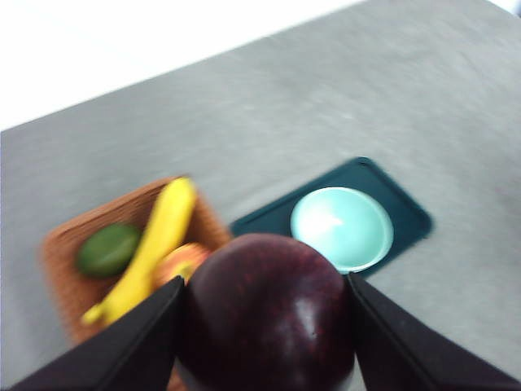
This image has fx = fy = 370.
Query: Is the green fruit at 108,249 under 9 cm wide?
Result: Yes
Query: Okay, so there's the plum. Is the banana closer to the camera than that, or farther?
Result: Farther
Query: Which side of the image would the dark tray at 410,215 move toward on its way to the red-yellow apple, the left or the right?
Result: Left
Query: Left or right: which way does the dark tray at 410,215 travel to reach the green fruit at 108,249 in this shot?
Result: Left
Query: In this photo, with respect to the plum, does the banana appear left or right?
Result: Left
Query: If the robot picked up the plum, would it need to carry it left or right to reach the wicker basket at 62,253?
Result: Left
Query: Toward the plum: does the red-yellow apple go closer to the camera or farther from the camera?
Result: Closer
